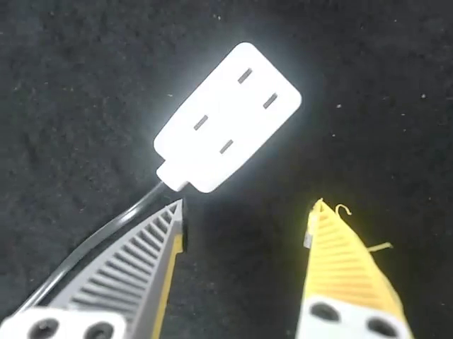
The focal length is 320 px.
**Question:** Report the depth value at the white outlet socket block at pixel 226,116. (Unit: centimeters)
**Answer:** I'd say 11.9 centimeters.

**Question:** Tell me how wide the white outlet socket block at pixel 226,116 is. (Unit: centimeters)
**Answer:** That'd be about 3.2 centimeters.

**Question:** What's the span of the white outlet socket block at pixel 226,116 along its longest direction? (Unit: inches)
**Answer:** 2.3 inches or so.

